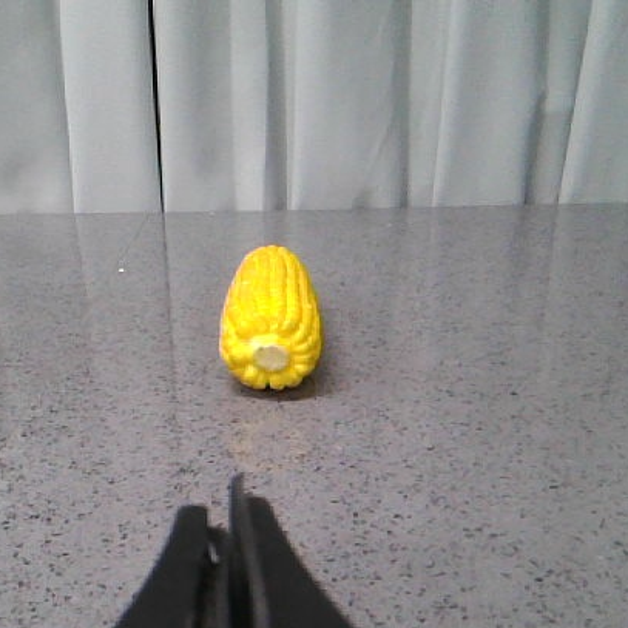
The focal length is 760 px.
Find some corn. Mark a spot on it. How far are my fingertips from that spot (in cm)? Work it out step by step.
Where the fingertips would meet: at (230, 560), depth: about 11.7 cm
Corn: at (269, 327), depth: about 36.2 cm
Ahead = object depth - fingertip depth = 36.2 - 11.7 = 24.5 cm
Right of the fingertips: about 2.5 cm
Down from the fingertips: about -4.4 cm
Total distance = sqrt(ahead^2 + right^2 + down^2) = sqrt(24.5^2 + 2.5^2 + (-4.4)^2) = 25.0 cm
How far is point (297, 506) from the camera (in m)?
0.290
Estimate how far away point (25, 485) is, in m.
0.310
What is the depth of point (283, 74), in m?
0.711
